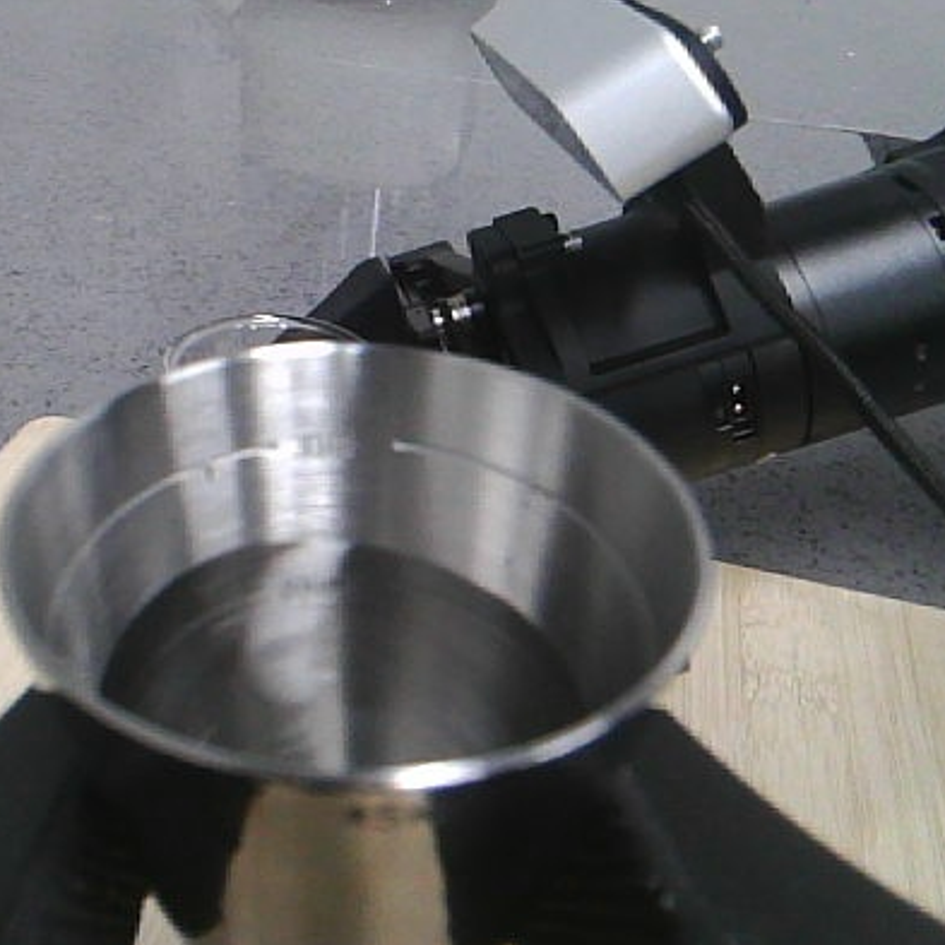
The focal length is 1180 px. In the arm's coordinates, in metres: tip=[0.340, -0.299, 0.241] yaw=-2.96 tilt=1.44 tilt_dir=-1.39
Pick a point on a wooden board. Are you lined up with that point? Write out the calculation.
Wooden board: at (926, 737)
Going straight down, the gripper lands at: (333, 663)
Offset right in the image ≈ 0.135 m
Offset up in the image ≈ 0.101 m (measured in the arm's xy plane; from this camera angle, the point appears below the landing spot)
Image right, in the arm's axes = (cos(yaw), sin(yaw)) = (cos(-2.96), sin(-2.96)) = (-0.984, -0.181)
Image up, in the arm's axes = (-sin(yaw), cos(yaw)) = (0.181, -0.984)
Move = offset right × image right + offset up × image up = 0.135 × (-0.984, -0.181) + 0.101 × (0.181, -0.984) = (-0.115, -0.124) m
Goal = tip + move = (0.340, -0.299) + (-0.115, -0.124) = (0.225, -0.423) m
Length of the move = √((-0.115)² + (-0.124)²) = 0.169 m
Lined up (within 0.02 m)? 0.169 ≥ 0.02, so no
